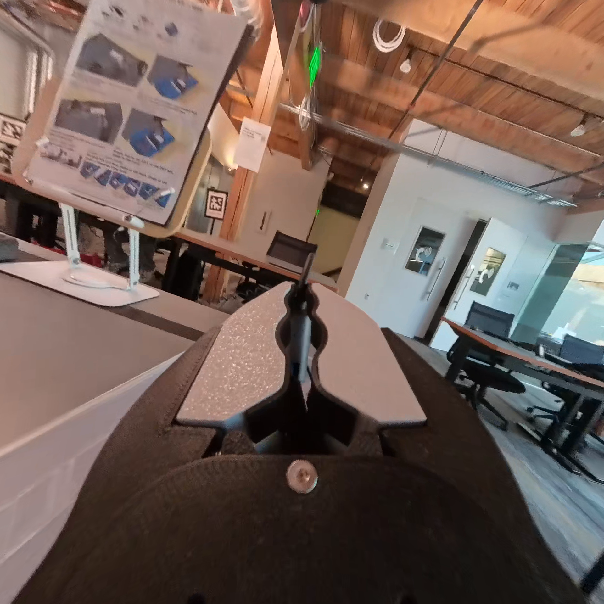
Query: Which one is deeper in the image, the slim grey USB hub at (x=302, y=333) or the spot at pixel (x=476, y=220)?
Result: spot at pixel (x=476, y=220)
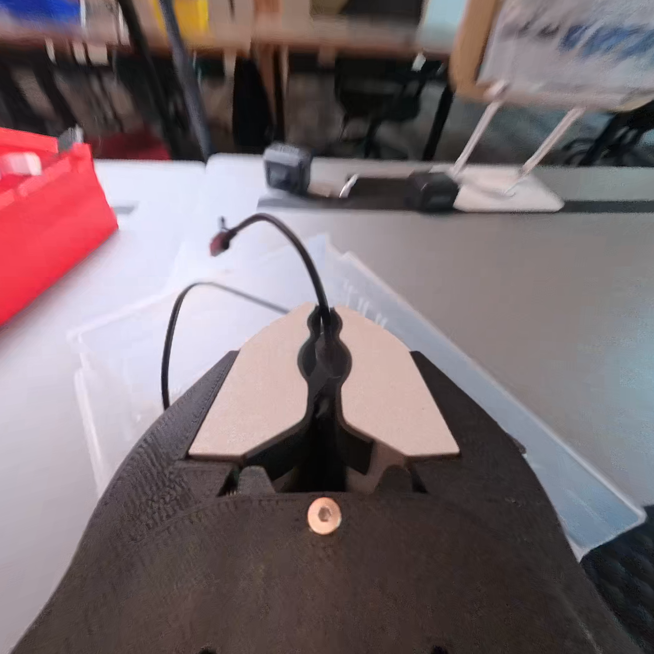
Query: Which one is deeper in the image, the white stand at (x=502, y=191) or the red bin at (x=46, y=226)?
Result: white stand
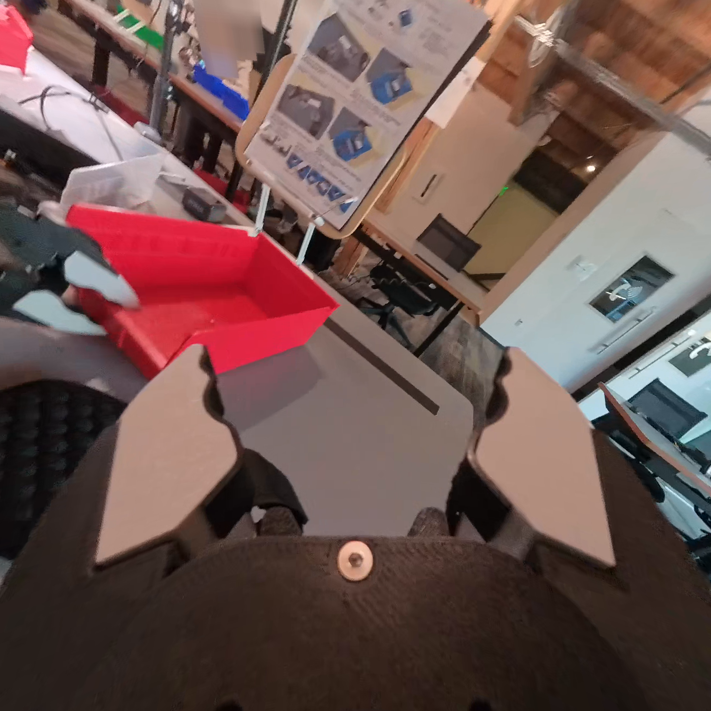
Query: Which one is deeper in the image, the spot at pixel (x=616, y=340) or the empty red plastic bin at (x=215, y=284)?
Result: spot at pixel (x=616, y=340)
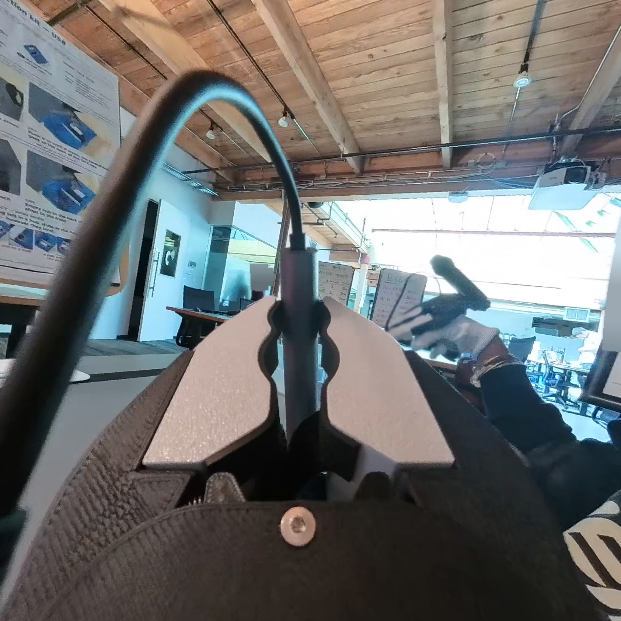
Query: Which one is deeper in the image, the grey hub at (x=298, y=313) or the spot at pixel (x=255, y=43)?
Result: spot at pixel (x=255, y=43)
